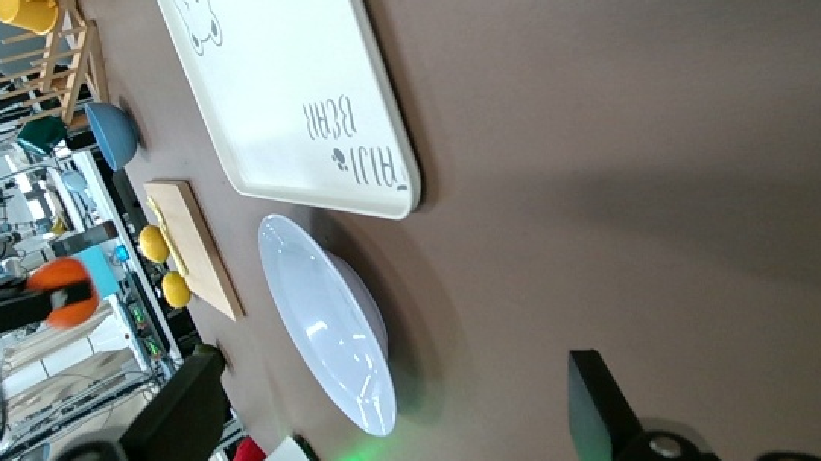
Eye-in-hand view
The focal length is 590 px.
sideways offset of the plate at [329, 311] from fingertips	Left 9 cm
camera-to-plate at [329, 311] distance	58 cm
